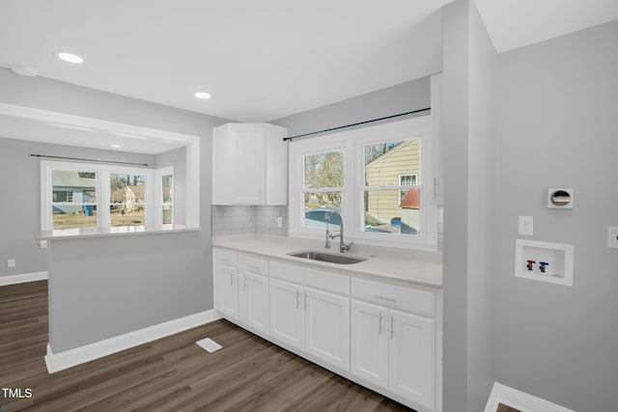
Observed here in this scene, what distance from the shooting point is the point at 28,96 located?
2.47m

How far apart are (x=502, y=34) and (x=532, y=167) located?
2.92 feet

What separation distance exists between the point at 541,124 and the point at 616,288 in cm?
109

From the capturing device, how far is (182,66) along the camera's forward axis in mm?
2377

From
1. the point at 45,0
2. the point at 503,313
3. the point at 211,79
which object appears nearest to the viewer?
the point at 45,0

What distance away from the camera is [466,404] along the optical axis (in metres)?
1.62

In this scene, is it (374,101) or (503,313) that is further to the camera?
(374,101)

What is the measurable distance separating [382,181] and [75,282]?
302cm

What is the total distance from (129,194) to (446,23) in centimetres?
668

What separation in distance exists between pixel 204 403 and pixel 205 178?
234cm

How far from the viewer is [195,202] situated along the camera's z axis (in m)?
3.57

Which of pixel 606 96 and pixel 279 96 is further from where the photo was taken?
pixel 279 96

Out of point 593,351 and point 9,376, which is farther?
point 9,376

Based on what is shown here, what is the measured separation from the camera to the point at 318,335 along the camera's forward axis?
8.34 feet

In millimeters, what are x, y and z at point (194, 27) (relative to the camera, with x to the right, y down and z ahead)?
(-710, -1108, 1865)

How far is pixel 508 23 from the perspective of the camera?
1790 millimetres

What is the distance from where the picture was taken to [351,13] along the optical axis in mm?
1729

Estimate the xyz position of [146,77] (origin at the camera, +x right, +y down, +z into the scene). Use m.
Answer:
(-1.39, -1.10, 2.57)

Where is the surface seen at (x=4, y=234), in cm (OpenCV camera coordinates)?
(-496, 47, 490)

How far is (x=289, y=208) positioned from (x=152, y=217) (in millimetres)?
4368

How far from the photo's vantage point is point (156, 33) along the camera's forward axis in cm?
192

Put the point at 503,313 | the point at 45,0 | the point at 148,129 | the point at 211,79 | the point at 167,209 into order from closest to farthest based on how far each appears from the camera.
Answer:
the point at 45,0 < the point at 503,313 < the point at 211,79 < the point at 148,129 < the point at 167,209

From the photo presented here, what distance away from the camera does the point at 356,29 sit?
6.18 ft
